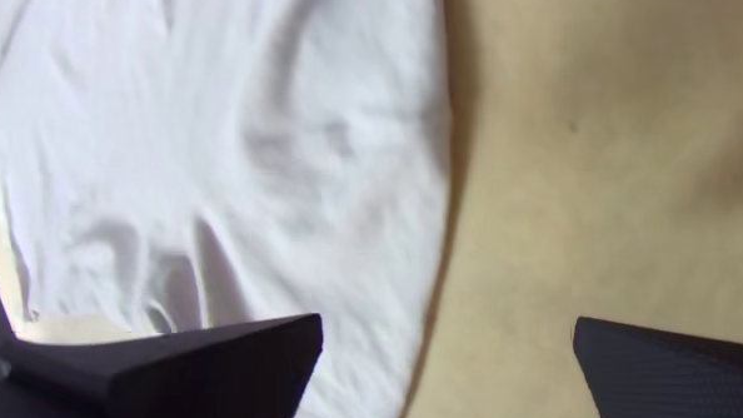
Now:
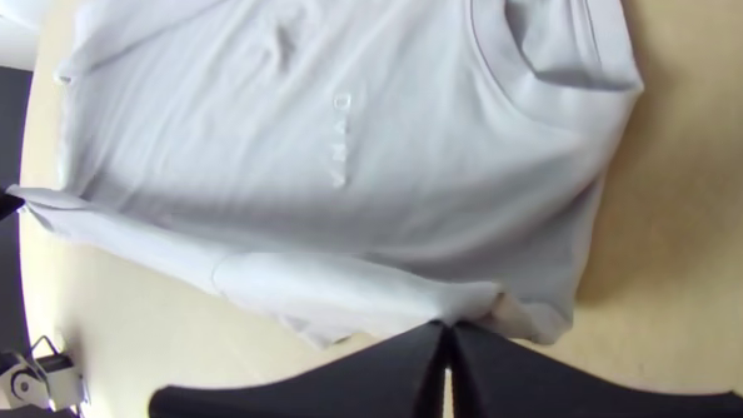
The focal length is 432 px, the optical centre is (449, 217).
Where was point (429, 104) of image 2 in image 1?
out of view
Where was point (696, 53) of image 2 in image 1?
out of view
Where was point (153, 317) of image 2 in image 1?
[87, 296]
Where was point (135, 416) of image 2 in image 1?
hidden
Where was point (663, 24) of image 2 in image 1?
out of view
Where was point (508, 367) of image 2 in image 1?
on the gripper
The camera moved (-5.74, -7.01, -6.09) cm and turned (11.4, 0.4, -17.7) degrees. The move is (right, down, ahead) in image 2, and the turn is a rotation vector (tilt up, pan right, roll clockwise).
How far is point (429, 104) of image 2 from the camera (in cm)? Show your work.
In image 1: out of view, so can't triangulate
Depth by eye ~ 22.2 cm
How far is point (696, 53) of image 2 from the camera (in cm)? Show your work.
In image 1: out of view, so can't triangulate
Depth by eye ~ 18.5 cm
